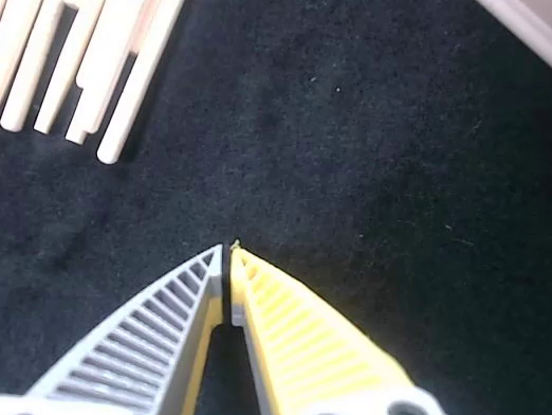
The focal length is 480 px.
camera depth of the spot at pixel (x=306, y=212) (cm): 14.7
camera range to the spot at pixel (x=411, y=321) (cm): 14.6
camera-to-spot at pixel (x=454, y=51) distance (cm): 14.6
